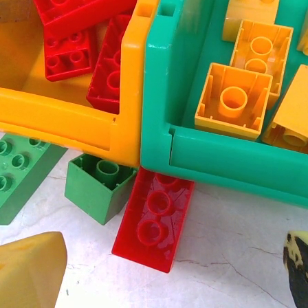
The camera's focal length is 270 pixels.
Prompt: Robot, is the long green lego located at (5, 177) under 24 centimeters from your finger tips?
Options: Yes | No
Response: Yes

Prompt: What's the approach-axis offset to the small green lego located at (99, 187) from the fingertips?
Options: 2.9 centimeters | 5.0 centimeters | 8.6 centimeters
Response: 5.0 centimeters

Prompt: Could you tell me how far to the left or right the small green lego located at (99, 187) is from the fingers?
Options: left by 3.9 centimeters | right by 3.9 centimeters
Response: left by 3.9 centimeters

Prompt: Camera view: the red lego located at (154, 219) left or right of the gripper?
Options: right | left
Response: left

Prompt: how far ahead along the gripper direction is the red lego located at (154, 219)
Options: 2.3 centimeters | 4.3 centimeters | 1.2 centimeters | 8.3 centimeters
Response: 4.3 centimeters

